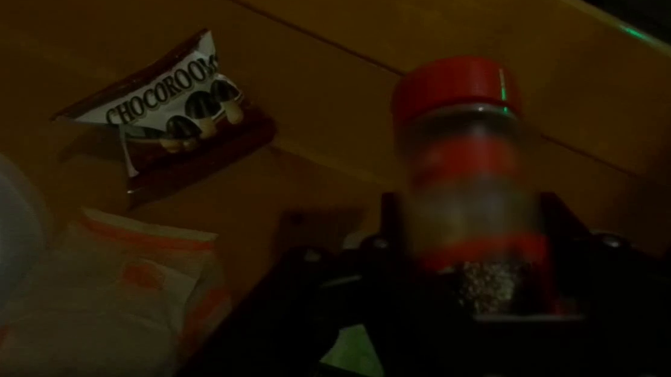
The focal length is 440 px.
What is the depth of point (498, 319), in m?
0.097
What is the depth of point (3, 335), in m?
0.221
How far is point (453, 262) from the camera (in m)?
0.129
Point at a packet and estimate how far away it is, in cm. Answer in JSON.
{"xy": [189, 121], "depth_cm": 26.3}
